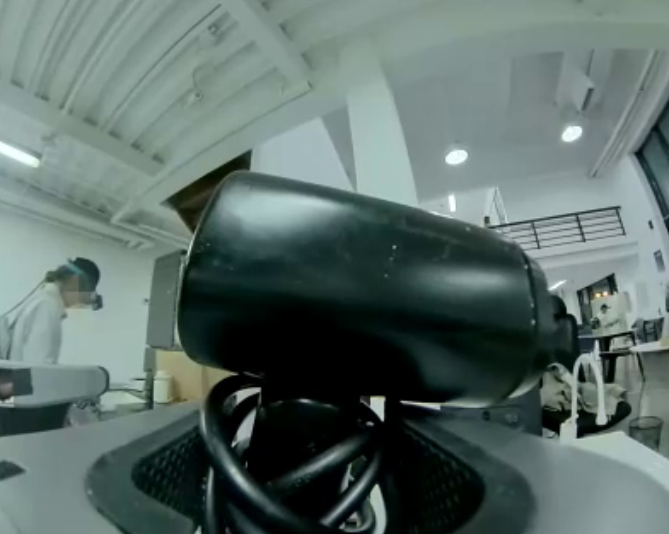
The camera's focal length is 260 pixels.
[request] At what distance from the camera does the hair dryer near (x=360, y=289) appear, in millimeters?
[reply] 78 millimeters.
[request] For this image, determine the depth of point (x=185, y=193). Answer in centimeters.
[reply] About 231.8 centimeters from the camera.
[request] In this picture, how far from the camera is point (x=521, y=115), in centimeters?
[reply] Approximately 391.7 centimeters.
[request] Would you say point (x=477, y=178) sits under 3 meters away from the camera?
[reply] No
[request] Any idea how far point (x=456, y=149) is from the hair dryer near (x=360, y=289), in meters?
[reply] About 6.105 meters apart.
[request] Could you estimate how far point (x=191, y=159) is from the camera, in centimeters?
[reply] Approximately 175.9 centimeters.
